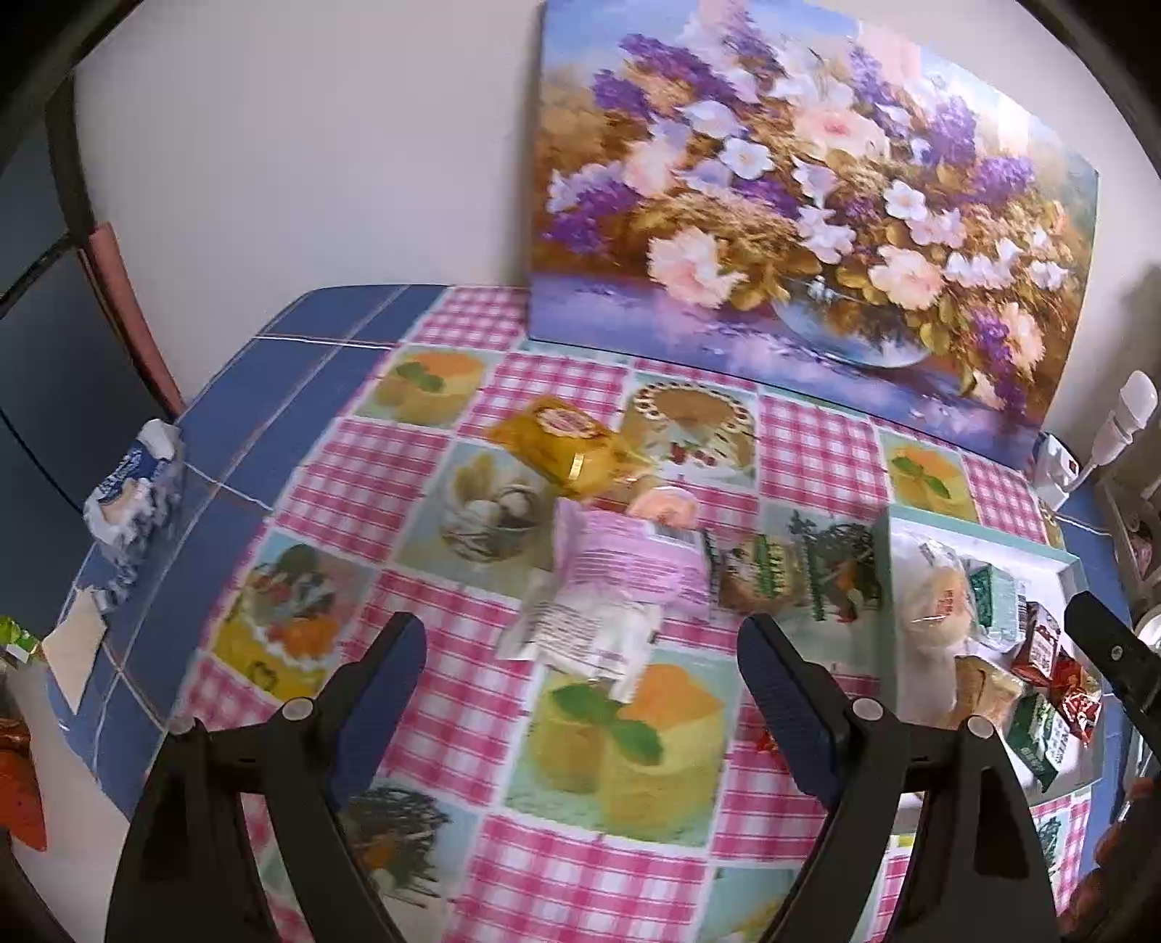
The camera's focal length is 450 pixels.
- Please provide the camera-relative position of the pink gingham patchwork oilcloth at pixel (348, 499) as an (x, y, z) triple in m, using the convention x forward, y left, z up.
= [0.325, 0.185, -0.001]
